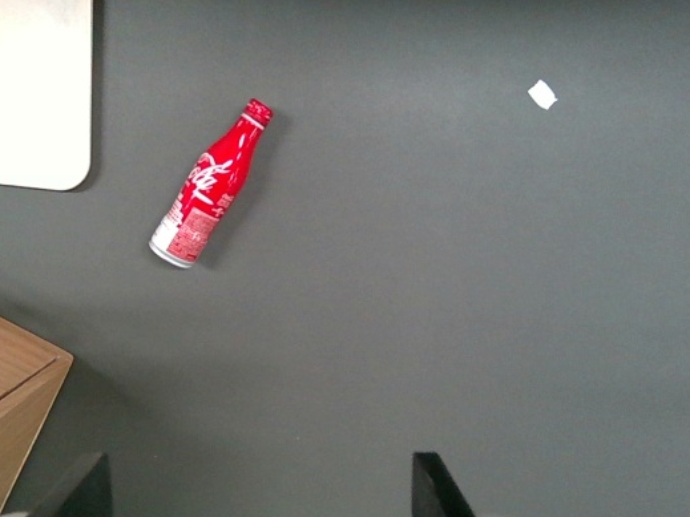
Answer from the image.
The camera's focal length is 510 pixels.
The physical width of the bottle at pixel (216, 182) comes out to 5cm.
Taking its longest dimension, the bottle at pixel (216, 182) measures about 19cm.
